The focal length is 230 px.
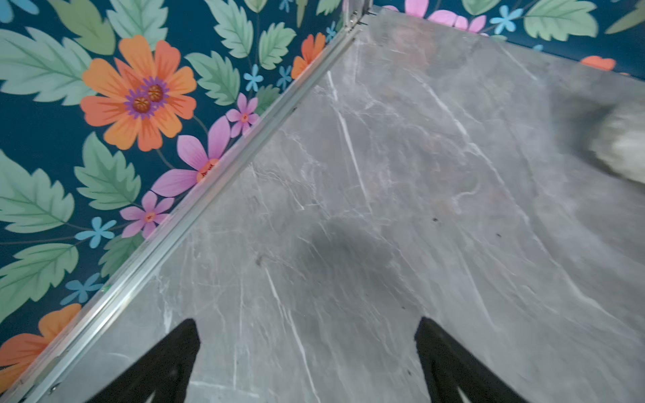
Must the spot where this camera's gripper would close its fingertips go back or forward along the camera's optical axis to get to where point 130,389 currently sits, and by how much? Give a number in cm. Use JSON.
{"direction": "back", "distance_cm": 3.8}

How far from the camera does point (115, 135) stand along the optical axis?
0.684 feet

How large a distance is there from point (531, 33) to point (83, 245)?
57.4 cm

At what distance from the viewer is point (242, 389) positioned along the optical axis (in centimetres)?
17.5

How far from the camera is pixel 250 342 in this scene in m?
0.19

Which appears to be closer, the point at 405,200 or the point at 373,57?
the point at 405,200

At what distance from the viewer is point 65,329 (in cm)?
22.2

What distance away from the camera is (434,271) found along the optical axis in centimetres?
19.8

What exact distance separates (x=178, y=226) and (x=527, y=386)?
33.0cm

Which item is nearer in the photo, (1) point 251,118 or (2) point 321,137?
(2) point 321,137

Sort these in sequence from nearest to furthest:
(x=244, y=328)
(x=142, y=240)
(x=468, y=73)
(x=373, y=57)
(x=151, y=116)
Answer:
1. (x=244, y=328)
2. (x=151, y=116)
3. (x=142, y=240)
4. (x=468, y=73)
5. (x=373, y=57)

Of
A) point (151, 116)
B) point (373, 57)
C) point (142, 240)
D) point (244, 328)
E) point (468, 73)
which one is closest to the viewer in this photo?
point (244, 328)

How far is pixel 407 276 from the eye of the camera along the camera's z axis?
0.20 metres

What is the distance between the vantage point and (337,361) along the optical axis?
0.18 metres

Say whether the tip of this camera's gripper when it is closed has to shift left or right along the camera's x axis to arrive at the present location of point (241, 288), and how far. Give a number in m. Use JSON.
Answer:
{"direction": "left", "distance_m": 0.065}

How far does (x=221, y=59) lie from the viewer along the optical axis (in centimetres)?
25.8

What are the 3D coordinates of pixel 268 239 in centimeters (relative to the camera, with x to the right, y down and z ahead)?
(-4.3, 3.4, 22.5)

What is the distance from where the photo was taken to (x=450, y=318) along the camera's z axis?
0.600 ft

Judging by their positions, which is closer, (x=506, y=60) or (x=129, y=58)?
(x=129, y=58)

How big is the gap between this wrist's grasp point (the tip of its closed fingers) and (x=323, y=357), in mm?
107

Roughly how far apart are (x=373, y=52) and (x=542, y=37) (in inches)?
8.35

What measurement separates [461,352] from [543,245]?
0.20 m

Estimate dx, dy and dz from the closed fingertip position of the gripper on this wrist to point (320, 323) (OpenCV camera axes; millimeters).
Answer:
(7, 45, 95)

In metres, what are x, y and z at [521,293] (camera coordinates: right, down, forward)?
(0.173, 0.070, 0.186)

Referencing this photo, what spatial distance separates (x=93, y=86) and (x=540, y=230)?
1.318ft

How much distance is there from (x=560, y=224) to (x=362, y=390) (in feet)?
0.73

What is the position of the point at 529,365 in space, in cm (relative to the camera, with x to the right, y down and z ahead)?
(16.2, 11.3, 16.7)
